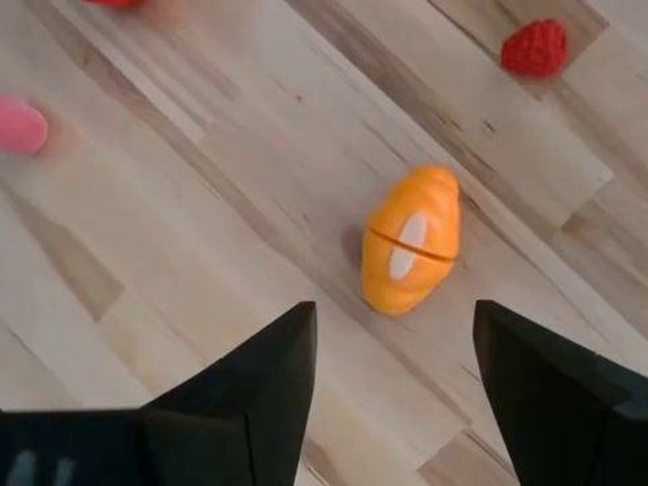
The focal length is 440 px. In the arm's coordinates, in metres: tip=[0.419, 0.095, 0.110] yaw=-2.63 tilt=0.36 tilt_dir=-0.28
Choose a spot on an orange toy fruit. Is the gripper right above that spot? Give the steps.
Orange toy fruit: at (412, 242)
Going straight down, the gripper lands at: (434, 267)
Gap right in the image ≈ -0.009 m
Gap up in the image ≈ 0.012 m
Image right, in the arm's axes = (cos(yaw), sin(yaw)) = (cos(-2.63), sin(-2.63)) = (-0.872, -0.490)
Image up, in the arm's axes = (-sin(yaw), cos(yaw)) = (0.490, -0.872)
Move = gap right * image right + gap up * image up = -0.009 * (-0.872, -0.490) + 0.012 * (0.490, -0.872) = (0.014, -0.006) m
New position = tip + move = (0.419, 0.095) + (0.014, -0.006) = (0.433, 0.089) m
Length of the move = sqrt(0.014^2 + (-0.006)^2) = 0.015 m
Lined up (within 0.02 m)? 0.015 < 0.02, so yes
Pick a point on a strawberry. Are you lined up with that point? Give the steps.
Strawberry: at (533, 49)
Going straight down, the gripper lands at: (434, 267)
Gap right in the image ≈ 0.038 m
Gap up in the image ≈ 0.093 m
Image right, in the arm's axes = (cos(yaw), sin(yaw)) = (cos(-2.63), sin(-2.63)) = (-0.872, -0.490)
Image up, in the arm's axes = (-sin(yaw), cos(yaw)) = (0.490, -0.872)
Move = gap right * image right + gap up * image up = 0.038 * (-0.872, -0.490) + 0.093 * (0.490, -0.872) = (0.012, -0.100) m
New position = tip + move = (0.419, 0.095) + (0.012, -0.100) = (0.431, -0.005) m
Length of the move = sqrt(0.012^2 + (-0.100)^2) = 0.101 m
Lined up (within 0.02 m)? 0.101 >= 0.02, so no
